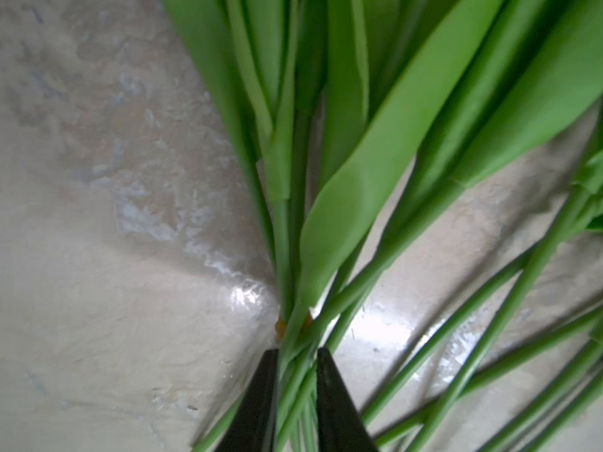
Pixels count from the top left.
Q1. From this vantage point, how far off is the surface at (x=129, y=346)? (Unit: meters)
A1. About 0.118 meters from the camera.

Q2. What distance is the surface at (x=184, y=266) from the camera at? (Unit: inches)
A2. 4.2 inches from the camera.

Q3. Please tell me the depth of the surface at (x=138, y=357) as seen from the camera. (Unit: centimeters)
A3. About 12.1 centimeters.

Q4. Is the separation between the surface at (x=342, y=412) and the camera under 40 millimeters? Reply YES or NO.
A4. NO

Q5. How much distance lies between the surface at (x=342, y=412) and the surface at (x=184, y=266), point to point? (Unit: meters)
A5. Looks like 0.078 meters.

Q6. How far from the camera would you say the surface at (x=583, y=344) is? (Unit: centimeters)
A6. The surface at (x=583, y=344) sits about 13.2 centimeters away.

